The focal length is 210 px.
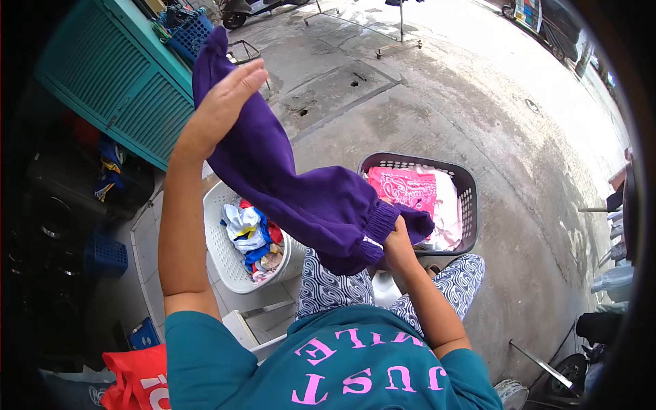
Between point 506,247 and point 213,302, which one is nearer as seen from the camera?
point 213,302

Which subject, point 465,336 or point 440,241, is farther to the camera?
point 440,241

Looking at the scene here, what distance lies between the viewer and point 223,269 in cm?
71.6

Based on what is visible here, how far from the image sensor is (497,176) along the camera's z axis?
0.942 meters

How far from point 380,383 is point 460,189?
2.398ft

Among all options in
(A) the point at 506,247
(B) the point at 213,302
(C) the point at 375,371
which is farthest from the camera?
(A) the point at 506,247

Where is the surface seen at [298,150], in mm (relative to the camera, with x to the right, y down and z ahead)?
(-126, -384, 1236)

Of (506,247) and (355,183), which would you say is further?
(506,247)

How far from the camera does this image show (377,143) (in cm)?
115.8

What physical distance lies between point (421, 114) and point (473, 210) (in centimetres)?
91.0

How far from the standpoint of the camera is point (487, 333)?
682 millimetres

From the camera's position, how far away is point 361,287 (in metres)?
0.496

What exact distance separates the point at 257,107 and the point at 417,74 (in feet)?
5.674

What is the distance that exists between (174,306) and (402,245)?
12.80 inches

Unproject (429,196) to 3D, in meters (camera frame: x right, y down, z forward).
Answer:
(0.357, -0.055, 0.620)

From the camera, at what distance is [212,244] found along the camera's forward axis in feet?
2.499

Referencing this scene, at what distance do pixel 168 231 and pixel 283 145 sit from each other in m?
0.169

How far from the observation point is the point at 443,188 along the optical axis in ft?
2.059

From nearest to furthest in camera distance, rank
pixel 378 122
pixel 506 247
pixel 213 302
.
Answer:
pixel 213 302 → pixel 506 247 → pixel 378 122

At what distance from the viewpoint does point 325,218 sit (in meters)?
0.282

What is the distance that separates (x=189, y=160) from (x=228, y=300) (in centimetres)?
113.6

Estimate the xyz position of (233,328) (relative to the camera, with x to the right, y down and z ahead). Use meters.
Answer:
(-0.248, 0.333, 0.506)

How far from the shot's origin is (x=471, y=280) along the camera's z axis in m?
0.430
